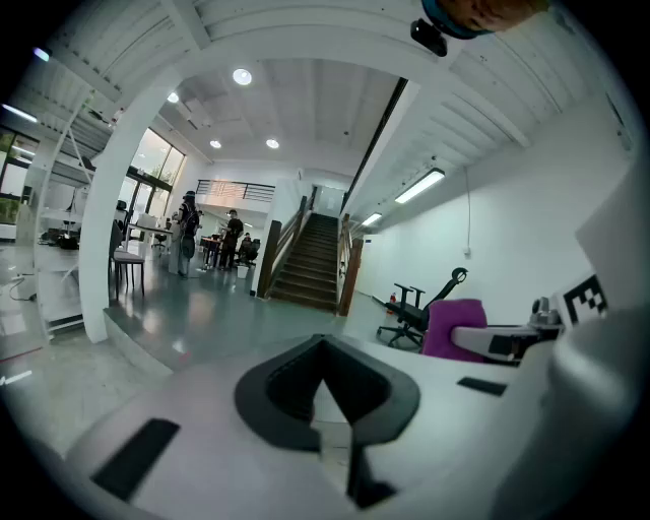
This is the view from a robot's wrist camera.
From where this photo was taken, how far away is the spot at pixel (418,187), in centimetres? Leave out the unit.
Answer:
192.5
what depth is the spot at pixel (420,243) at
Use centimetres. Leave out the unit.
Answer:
258.7
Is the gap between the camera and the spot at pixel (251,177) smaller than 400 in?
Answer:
yes
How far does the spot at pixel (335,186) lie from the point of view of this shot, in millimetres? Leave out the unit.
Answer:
7418
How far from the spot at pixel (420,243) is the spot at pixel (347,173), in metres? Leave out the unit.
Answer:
5.382
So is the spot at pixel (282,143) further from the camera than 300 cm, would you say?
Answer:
yes
